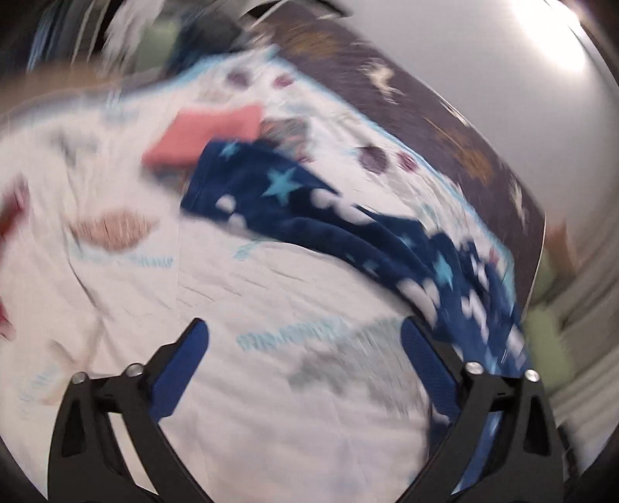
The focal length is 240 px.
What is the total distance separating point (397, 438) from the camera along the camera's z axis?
0.454ft

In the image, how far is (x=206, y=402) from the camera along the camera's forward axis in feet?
0.438

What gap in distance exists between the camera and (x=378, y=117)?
2.733 feet

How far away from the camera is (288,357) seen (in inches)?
6.87

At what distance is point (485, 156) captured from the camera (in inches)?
35.61

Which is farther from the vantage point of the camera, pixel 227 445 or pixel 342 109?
pixel 342 109

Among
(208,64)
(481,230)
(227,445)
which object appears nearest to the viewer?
(227,445)

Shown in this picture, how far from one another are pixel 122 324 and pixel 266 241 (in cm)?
19.1

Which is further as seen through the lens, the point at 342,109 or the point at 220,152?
the point at 342,109

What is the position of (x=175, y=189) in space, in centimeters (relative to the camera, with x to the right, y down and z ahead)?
(-20.5, -9.9, 32.4)

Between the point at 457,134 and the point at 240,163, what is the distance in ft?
3.648

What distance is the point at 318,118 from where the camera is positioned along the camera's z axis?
706mm

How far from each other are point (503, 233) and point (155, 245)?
1.296 meters

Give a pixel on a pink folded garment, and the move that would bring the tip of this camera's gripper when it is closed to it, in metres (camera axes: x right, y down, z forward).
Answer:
(205, 136), offset (-0.178, -0.240, 0.227)

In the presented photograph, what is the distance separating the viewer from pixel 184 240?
0.267 meters

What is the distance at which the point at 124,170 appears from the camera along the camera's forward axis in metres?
0.301

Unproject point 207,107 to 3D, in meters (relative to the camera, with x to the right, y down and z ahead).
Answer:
(-0.290, -0.424, 0.561)
